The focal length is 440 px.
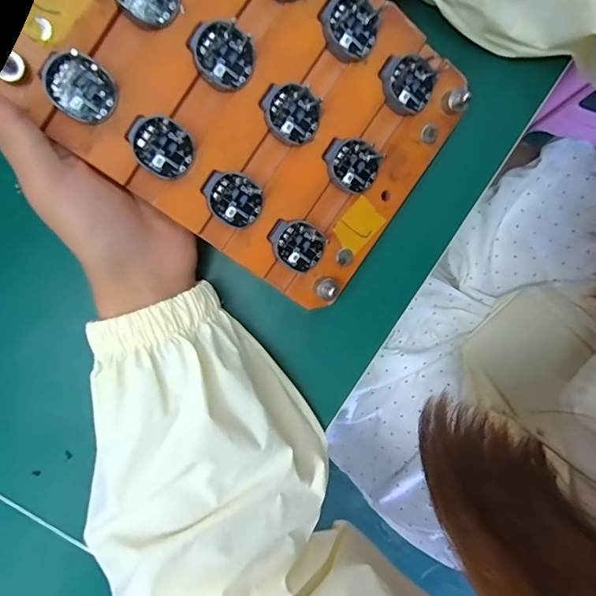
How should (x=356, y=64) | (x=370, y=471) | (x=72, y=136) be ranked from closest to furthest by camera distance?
(x=72, y=136) < (x=356, y=64) < (x=370, y=471)

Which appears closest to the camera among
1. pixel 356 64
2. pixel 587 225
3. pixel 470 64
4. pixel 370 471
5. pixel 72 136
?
pixel 72 136

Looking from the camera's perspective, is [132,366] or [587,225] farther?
[587,225]

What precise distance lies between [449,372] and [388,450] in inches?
3.63

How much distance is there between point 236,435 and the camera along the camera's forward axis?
211 millimetres

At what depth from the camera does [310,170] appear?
22.7 centimetres

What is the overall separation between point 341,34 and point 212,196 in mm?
101

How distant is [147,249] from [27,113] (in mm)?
75

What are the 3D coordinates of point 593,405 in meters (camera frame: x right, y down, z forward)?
(0.147, 0.054, 0.219)

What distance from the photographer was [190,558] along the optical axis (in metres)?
0.206

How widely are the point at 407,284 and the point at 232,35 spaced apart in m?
0.178

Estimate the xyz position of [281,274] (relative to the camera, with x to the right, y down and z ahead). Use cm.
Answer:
(-0.9, -1.3, 23.8)

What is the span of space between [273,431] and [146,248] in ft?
0.361

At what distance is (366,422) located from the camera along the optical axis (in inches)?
15.74

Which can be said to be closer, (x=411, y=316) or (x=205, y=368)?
(x=205, y=368)

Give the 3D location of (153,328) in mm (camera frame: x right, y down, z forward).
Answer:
(-69, 15, 211)

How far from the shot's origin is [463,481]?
179 millimetres

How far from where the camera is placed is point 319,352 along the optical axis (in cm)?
27.6

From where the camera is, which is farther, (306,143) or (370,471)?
(370,471)

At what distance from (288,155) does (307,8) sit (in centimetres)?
6.8

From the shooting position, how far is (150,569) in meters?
0.207

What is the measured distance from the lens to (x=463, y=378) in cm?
38.5

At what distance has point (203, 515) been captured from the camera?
0.213 meters
